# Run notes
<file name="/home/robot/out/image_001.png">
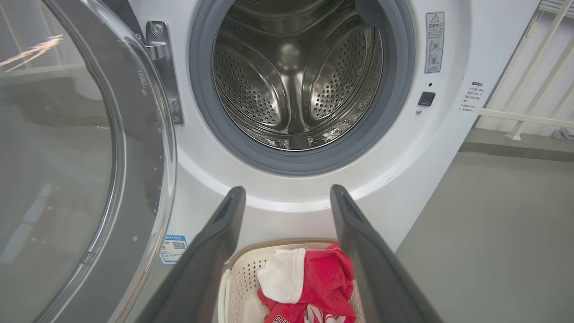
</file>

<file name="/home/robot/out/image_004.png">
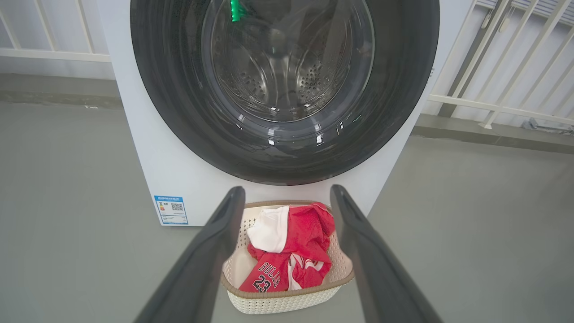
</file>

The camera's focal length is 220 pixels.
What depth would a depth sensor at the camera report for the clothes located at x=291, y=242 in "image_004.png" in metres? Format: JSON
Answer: {"answer_m": 0.524}
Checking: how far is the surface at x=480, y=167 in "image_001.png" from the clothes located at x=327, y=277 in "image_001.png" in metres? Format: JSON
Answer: {"answer_m": 1.312}
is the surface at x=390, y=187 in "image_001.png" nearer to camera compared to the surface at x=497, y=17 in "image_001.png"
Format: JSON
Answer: {"answer": false}
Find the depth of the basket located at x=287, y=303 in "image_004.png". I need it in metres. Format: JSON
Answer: {"answer_m": 0.443}
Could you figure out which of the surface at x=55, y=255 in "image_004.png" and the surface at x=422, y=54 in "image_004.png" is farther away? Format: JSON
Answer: {"answer": "surface at x=55, y=255 in \"image_004.png\""}
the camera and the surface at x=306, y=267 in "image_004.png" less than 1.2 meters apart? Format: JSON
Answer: {"answer": true}
